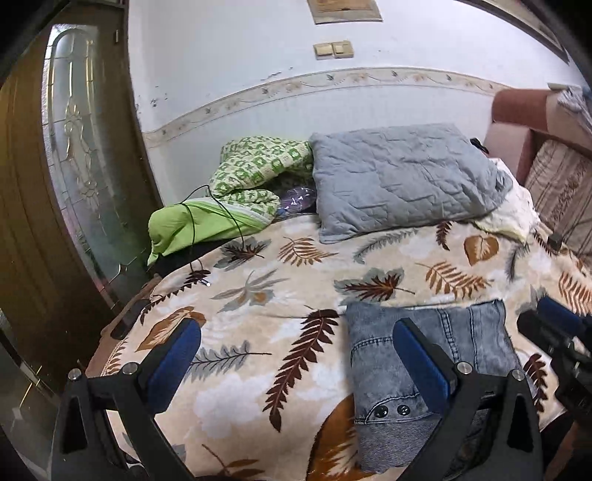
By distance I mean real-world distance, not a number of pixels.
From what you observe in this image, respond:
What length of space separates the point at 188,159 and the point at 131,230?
0.471m

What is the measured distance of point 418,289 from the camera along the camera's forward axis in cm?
38.4

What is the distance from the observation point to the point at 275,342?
0.339m

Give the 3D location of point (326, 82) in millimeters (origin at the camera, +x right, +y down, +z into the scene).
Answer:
(138, -755, 782)

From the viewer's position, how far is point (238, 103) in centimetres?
86.7

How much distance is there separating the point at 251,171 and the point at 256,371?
0.577 metres

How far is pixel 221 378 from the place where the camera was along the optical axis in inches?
11.42

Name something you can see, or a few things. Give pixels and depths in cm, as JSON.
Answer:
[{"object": "grey pillow", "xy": [403, 178], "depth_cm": 55.6}, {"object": "leaf-print blanket", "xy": [259, 333], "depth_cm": 35.9}]

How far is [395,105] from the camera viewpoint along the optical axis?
78.5 centimetres

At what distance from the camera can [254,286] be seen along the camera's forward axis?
1.633ft

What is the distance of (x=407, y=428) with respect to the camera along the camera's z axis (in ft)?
0.552

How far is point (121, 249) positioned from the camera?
0.810m

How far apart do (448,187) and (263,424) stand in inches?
26.36

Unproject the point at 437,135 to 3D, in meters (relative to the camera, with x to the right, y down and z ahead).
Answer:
(0.478, -0.398, 0.575)

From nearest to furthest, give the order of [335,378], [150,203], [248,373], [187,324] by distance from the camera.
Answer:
[187,324] < [335,378] < [248,373] < [150,203]

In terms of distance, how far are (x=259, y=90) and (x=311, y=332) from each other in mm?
1011

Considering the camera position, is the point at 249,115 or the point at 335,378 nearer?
the point at 335,378

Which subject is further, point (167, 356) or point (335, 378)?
point (335, 378)
